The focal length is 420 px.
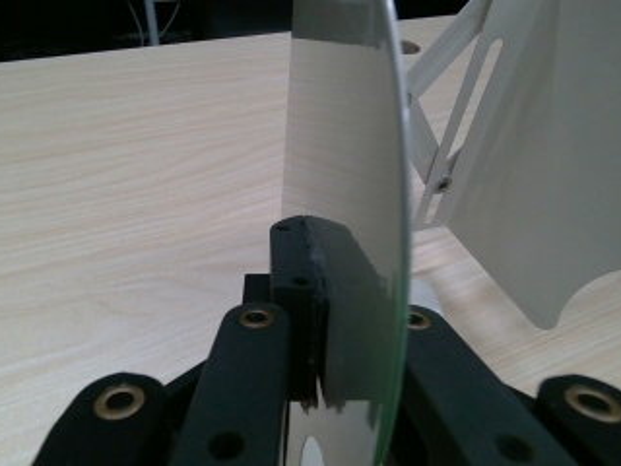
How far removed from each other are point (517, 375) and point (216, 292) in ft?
0.505

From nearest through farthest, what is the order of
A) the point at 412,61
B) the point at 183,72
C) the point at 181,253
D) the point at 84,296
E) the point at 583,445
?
1. the point at 583,445
2. the point at 84,296
3. the point at 181,253
4. the point at 183,72
5. the point at 412,61

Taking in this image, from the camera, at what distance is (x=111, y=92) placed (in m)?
0.376

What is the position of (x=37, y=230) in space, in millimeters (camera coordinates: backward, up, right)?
(-243, 2, -166)

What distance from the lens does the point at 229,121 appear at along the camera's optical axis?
0.356 metres

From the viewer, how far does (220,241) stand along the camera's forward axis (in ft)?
0.827

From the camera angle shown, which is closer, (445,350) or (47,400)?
(445,350)

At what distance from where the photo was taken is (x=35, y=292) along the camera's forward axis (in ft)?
0.691

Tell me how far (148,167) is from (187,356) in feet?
0.523

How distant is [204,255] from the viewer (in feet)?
0.797

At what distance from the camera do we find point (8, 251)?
22.8cm

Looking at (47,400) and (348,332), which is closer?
(348,332)

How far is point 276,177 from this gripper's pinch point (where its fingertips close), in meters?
0.198

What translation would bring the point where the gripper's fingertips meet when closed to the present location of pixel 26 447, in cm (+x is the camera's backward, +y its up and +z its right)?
(-4.4, -7.8, -11.4)

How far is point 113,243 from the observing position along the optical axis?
24.2 cm

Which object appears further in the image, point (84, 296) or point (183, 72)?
point (183, 72)

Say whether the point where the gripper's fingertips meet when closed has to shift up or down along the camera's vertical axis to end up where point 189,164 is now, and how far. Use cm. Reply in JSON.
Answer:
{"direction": "up", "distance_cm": 5.9}

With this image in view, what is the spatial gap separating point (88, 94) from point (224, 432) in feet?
1.324

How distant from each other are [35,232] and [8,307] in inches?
2.21

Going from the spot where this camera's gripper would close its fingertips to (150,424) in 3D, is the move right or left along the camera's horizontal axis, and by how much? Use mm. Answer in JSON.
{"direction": "left", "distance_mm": 21}

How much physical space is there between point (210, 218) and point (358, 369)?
21.3 centimetres

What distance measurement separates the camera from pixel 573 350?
22.3cm

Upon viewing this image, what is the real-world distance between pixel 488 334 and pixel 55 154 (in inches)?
12.28

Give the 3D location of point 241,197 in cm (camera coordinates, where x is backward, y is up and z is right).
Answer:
(-28.5, 2.4, -4.7)

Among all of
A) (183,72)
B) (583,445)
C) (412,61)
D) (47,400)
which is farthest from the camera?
(412,61)

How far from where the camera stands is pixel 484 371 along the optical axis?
6.5 cm

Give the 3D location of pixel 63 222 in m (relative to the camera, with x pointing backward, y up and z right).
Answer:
(-0.250, 0.007, -0.154)
